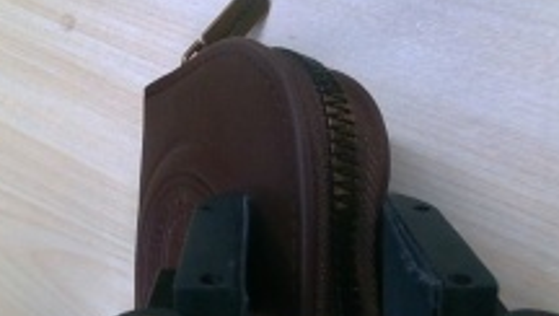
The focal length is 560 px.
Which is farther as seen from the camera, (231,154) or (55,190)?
(55,190)

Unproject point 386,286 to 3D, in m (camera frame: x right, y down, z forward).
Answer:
(0.018, 0.022, 0.094)

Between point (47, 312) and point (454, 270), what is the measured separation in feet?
0.532

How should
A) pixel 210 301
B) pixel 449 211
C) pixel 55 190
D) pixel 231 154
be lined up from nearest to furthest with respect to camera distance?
pixel 210 301
pixel 231 154
pixel 449 211
pixel 55 190

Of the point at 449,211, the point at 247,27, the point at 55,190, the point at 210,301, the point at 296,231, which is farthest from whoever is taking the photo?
the point at 55,190

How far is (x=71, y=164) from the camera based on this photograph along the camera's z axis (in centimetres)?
19.2

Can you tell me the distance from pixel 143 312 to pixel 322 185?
3.8 centimetres

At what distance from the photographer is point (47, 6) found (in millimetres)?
198

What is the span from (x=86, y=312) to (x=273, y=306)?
11.2cm

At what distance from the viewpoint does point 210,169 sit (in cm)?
13.8

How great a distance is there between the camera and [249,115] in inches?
4.71

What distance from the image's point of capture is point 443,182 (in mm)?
150

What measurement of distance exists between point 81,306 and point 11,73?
3.45 inches

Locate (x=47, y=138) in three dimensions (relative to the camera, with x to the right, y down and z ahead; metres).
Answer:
(-0.081, -0.007, 0.196)

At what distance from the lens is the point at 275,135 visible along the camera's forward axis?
107 millimetres

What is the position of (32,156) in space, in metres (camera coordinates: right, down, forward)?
(-0.088, 0.000, 0.198)

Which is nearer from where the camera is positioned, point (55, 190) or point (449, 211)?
point (449, 211)

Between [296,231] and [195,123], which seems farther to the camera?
[195,123]

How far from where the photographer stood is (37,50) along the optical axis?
0.199 m

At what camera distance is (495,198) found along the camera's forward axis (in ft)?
0.477

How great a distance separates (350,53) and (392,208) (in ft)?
0.230

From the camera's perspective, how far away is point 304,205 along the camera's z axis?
0.096 metres
